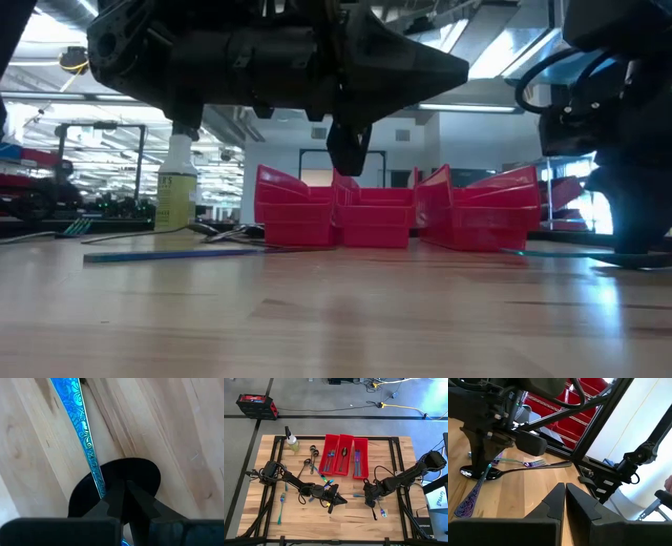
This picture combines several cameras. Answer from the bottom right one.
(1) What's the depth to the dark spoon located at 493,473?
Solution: 273 millimetres
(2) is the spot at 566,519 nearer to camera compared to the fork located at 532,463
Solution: yes
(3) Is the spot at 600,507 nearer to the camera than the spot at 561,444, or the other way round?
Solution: the spot at 600,507
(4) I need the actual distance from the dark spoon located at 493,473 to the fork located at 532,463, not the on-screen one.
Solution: 127 millimetres
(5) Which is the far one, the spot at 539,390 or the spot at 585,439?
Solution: the spot at 585,439
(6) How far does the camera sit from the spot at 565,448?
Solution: 551 millimetres
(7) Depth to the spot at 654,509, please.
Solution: 2388 millimetres
